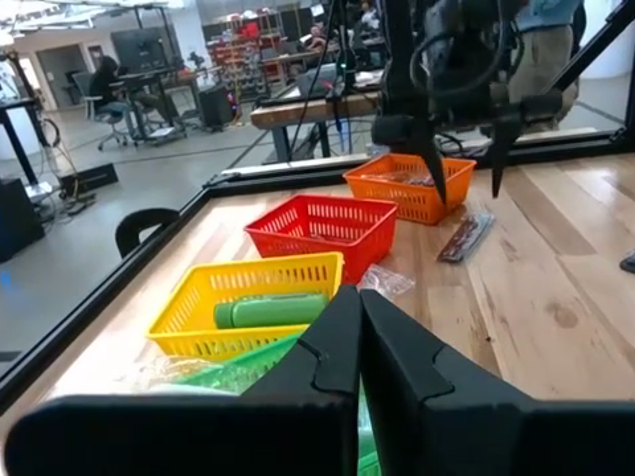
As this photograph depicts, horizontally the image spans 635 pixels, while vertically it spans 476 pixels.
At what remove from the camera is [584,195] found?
0.61 metres

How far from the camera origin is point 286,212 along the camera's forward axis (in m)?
0.62

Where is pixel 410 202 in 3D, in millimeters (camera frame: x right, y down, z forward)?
(132, -50, 607)

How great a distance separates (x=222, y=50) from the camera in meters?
4.55

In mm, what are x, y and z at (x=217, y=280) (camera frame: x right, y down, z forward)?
(-111, 48, 479)

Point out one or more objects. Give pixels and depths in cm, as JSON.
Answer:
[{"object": "orange basket", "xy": [410, 183], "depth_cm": 63.5}]

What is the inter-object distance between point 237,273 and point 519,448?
0.45 m

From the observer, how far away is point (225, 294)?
483 millimetres

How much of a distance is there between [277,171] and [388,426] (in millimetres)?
880

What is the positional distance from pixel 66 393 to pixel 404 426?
0.44m

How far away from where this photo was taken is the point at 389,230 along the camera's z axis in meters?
0.53

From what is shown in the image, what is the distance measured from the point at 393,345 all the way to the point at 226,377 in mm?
259

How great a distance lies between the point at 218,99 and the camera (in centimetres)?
469.5

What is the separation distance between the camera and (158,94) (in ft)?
15.53

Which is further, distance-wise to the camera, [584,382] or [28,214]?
[28,214]

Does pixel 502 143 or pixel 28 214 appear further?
pixel 28 214

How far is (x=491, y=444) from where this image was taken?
40 mm

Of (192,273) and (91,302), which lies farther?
(91,302)
